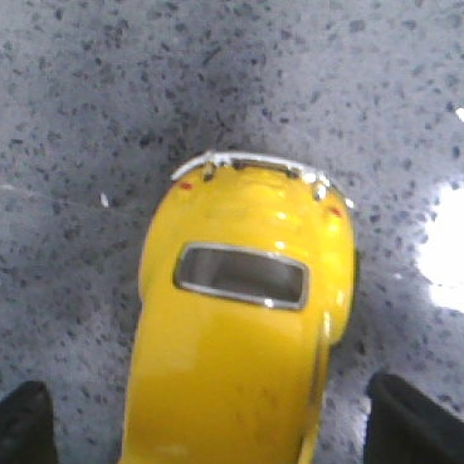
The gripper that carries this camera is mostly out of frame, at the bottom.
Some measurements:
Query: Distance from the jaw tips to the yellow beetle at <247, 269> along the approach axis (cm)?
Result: 1.0 centimetres
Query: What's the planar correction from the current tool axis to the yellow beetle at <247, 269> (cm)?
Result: right 0.8 centimetres and up 3.3 centimetres
